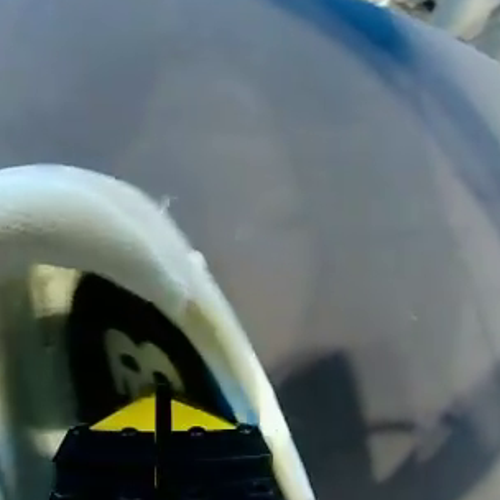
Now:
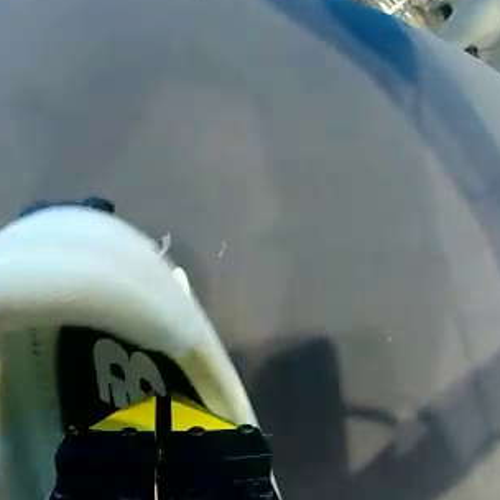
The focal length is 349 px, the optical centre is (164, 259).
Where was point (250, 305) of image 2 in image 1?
[263, 299]
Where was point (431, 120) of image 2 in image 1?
[430, 106]
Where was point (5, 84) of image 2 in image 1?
[1, 90]
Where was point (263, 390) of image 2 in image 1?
[282, 388]
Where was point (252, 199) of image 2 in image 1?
[258, 192]
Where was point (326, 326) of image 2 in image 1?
[342, 318]
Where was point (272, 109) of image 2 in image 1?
[271, 101]
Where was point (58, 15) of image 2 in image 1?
[51, 20]
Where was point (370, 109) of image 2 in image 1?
[369, 97]
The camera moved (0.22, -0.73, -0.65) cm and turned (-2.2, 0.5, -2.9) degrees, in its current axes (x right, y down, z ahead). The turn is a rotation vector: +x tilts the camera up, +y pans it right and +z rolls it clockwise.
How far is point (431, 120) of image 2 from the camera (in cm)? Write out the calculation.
Same point in image 1: (430, 106)
Lens distortion: too large to triangulate
Depth ≈ 20.1 cm
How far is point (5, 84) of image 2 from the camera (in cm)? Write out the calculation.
Same point in image 1: (1, 90)
Lens distortion: too large to triangulate
Depth ≈ 17.7 cm
